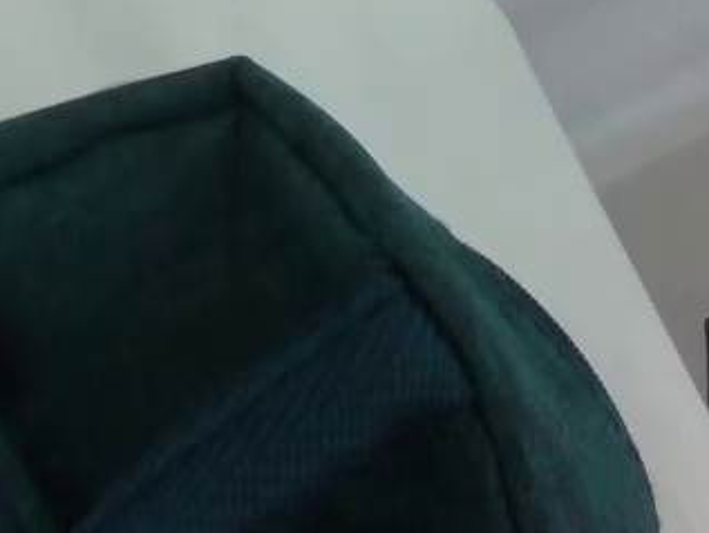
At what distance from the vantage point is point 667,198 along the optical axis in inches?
66.59

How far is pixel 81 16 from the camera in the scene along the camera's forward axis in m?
0.505

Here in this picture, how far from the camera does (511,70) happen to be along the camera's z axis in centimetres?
84.9

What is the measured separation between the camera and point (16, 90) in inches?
17.93

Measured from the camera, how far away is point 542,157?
82.9 centimetres

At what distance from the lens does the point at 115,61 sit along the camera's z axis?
0.512 meters

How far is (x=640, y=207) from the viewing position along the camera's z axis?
5.583 feet

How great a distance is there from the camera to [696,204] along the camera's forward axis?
1.680 meters

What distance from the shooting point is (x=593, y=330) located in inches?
30.68
